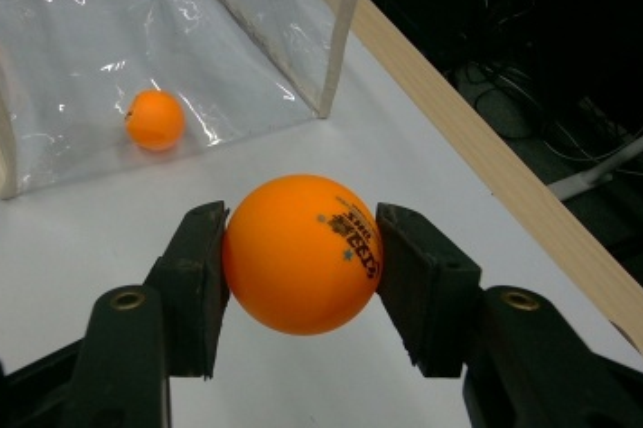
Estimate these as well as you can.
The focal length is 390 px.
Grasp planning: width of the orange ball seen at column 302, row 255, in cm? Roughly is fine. approx. 4 centimetres
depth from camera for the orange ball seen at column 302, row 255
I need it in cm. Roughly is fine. approx. 8 centimetres
